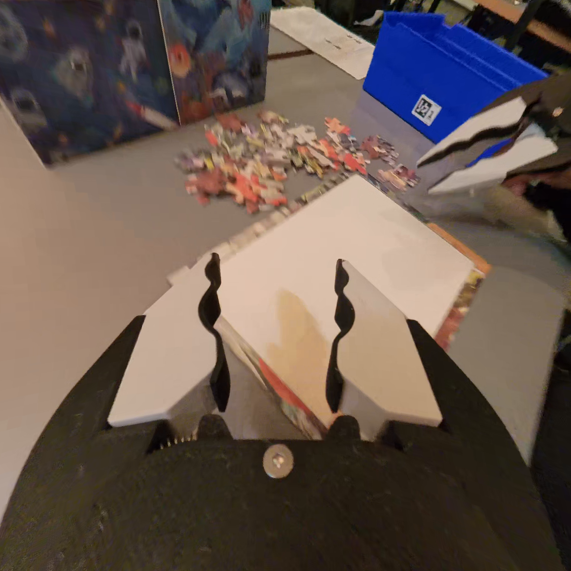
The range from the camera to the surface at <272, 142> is 34 centimetres.
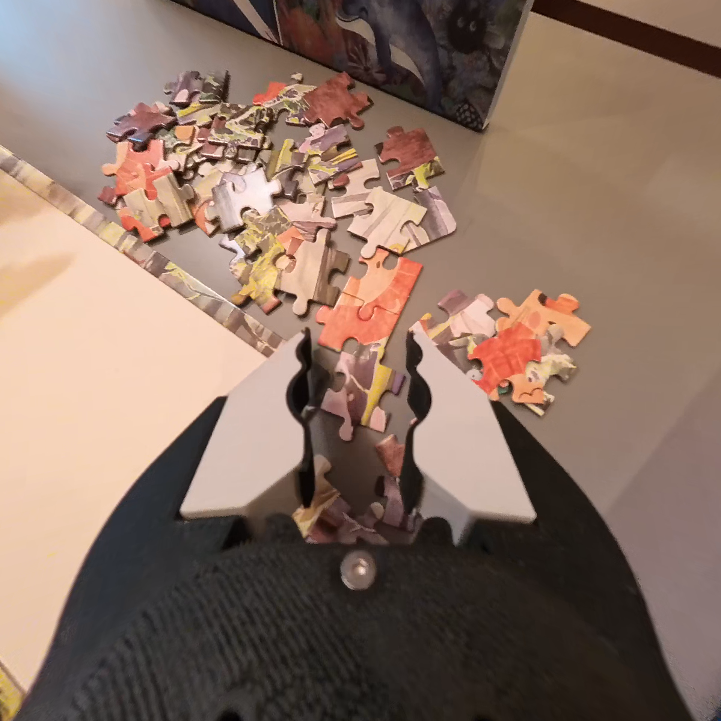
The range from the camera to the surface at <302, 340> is 12 centimetres.
